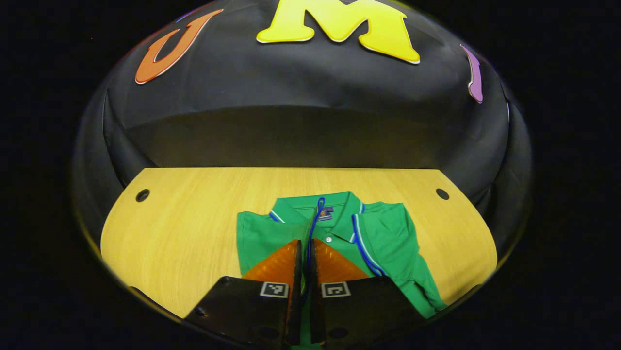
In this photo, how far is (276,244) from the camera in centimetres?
20.2

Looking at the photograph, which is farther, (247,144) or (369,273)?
(247,144)

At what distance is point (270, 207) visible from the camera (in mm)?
274

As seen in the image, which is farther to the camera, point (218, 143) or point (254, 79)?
point (218, 143)

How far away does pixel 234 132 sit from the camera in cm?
29.4

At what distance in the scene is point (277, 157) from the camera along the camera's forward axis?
0.360 m

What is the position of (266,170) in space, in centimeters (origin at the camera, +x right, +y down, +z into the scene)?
(-10.4, -1.7, 36.7)

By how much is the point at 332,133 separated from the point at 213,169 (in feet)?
1.029

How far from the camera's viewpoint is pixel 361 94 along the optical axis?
26.0 centimetres

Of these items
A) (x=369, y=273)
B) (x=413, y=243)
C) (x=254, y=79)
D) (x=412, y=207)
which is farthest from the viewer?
(x=412, y=207)

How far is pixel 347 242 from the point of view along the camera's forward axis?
212 millimetres

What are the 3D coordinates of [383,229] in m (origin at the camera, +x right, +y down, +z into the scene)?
(0.125, 0.100, 0.227)

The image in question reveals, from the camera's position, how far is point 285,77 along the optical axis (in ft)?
0.749

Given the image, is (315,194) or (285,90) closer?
(285,90)

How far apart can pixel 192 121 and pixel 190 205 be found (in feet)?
0.682

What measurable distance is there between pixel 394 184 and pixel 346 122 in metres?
0.209

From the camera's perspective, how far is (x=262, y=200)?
11.29 inches

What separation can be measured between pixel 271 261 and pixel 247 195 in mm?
220

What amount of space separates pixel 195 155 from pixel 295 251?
1.218 ft

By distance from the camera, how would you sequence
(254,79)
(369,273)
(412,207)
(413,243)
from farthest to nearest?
(412,207) > (254,79) > (413,243) > (369,273)

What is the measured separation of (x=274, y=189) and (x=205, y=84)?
11.79 inches

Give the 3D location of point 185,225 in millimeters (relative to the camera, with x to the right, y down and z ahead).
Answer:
(-227, 100, 205)

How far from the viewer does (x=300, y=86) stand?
0.798 feet
